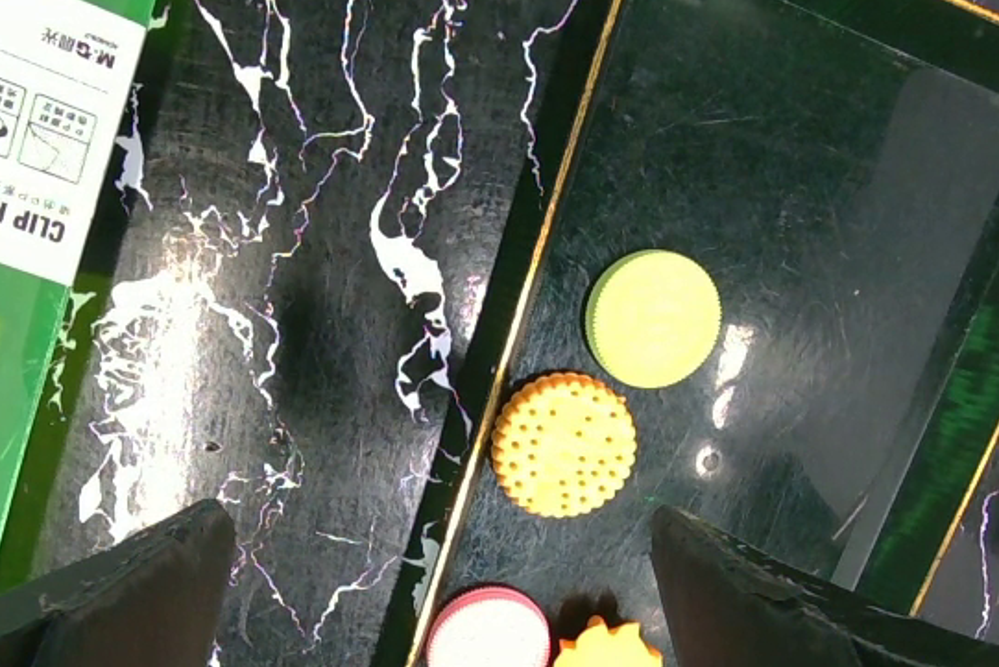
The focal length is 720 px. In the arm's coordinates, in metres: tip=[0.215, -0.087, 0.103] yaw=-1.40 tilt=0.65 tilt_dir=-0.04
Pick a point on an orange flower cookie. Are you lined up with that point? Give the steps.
Orange flower cookie: pixel (565, 436)
Going straight down, the gripper lands at: (403, 420)
Error right in the image ≈ 0.050 m
Error up in the image ≈ -0.004 m
Image right, in the arm's axes = (cos(yaw), sin(yaw)) = (cos(-1.40), sin(-1.40)) = (0.170, -0.985)
Image up, in the arm's axes = (-sin(yaw), cos(yaw)) = (0.985, 0.170)
Move = error right * image right + error up * image up = 0.050 * (0.170, -0.985) + (-0.004) * (0.985, 0.170) = (0.005, -0.050) m
Goal = tip + move = (0.215, -0.087) + (0.005, -0.050) = (0.220, -0.137) m
Distance to move = sqrt(0.005^2 + (-0.050)^2) = 0.050 m
Lined up (within 0.02 m)? 0.050 >= 0.02, so no
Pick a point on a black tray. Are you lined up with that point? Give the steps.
Black tray: pixel (828, 143)
Going straight down, the gripper lands at: (403, 420)
Error right in the image ≈ 0.140 m
Error up in the image ≈ 0.093 m
Image right, in the arm's axes = (cos(yaw), sin(yaw)) = (cos(-1.40), sin(-1.40)) = (0.170, -0.985)
Image up, in the arm's axes = (-sin(yaw), cos(yaw)) = (0.985, 0.170)
Move = error right * image right + error up * image up = 0.140 * (0.170, -0.985) + 0.093 * (0.985, 0.170) = (0.115, -0.122) m
Goal = tip + move = (0.215, -0.087) + (0.115, -0.122) = (0.330, -0.209) m
Distance to move = sqrt(0.115^2 + (-0.122)^2) = 0.168 m
Lined up (within 0.02 m)? 0.168 >= 0.02, so no
